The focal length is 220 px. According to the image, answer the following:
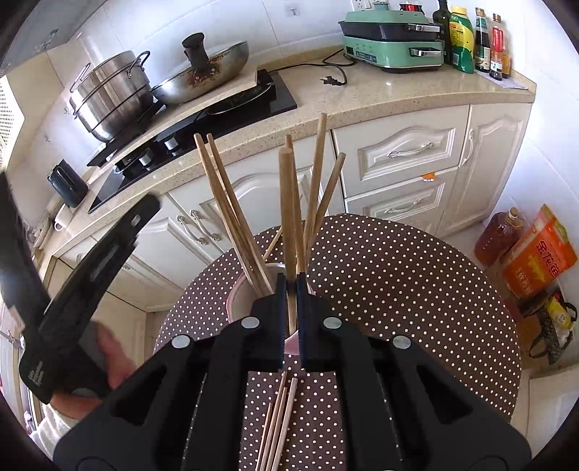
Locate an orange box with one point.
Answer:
(539, 257)

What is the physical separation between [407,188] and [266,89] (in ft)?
1.688

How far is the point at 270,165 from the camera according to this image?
1.584ft

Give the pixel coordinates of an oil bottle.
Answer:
(496,236)

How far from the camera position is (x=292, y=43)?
68.7 cm

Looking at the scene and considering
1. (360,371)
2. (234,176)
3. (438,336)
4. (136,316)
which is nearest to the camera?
(360,371)

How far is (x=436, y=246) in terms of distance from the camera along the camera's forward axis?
28.0 cm

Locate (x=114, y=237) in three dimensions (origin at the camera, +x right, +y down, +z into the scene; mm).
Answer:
(-100, 7, 99)

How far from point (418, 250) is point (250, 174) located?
1.242 ft

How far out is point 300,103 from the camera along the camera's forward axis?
46.3 cm

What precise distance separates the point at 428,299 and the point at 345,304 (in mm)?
116

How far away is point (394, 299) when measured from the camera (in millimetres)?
261

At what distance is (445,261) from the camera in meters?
0.262

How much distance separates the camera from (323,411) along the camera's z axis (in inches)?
7.91

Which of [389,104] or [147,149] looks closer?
[389,104]

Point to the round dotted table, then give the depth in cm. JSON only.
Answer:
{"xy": [398, 290], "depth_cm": 26.6}

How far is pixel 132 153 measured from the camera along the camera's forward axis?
1.927ft

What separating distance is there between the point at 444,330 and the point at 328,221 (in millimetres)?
245

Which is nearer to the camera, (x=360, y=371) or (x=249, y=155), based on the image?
(x=360, y=371)

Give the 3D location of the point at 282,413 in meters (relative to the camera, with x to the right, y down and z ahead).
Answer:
(-0.009, 0.237, 0.208)
